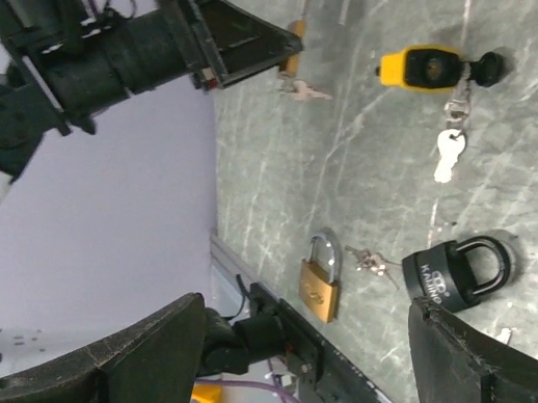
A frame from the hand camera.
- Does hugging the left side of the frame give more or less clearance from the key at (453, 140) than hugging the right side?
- more
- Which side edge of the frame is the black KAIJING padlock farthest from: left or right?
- left
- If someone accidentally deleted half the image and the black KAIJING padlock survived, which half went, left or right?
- left
